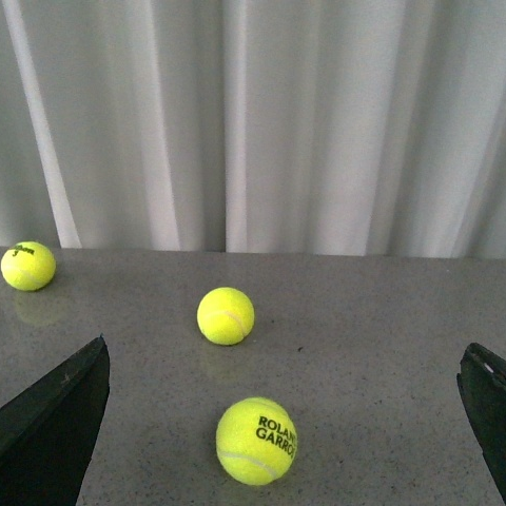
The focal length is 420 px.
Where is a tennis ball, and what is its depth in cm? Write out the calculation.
Location: (225, 310)
Endpoints: (225, 287), (225, 344)
Size in the image = 344 − 287 = 57 px
True size ≈ 6.6 cm
Distance from the camera = focal length × true size / size in the image = 420 × 6.6 / 57 = 48.6 cm
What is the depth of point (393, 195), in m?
0.685
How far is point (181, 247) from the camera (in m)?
0.707
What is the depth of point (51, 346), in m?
0.503
